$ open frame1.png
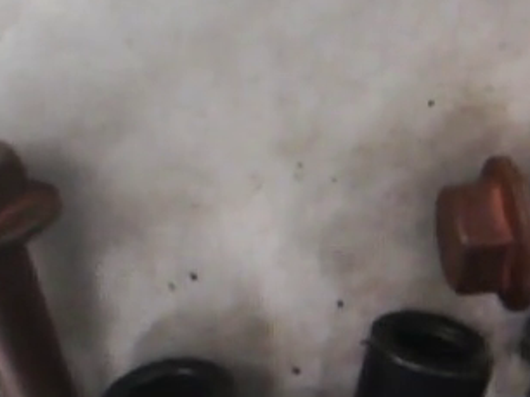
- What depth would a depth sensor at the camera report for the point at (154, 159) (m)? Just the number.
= 0.116
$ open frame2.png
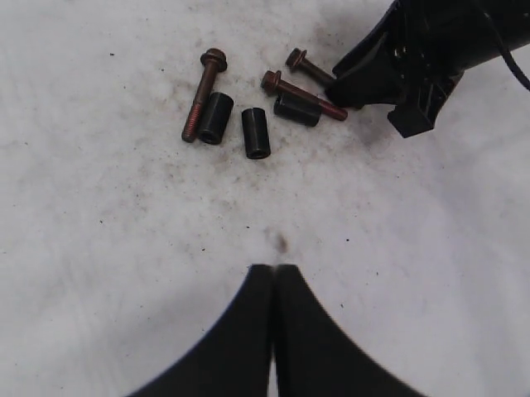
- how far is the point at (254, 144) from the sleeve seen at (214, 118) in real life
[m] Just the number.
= 0.033
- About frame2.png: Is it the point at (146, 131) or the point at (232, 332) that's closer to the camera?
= point at (232, 332)
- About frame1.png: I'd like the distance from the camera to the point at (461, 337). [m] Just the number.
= 0.119
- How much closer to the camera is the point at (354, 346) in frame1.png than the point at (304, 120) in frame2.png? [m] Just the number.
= 0.192
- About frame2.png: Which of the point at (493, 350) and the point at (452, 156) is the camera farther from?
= point at (452, 156)
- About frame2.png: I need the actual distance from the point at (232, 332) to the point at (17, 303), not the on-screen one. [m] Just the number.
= 0.187
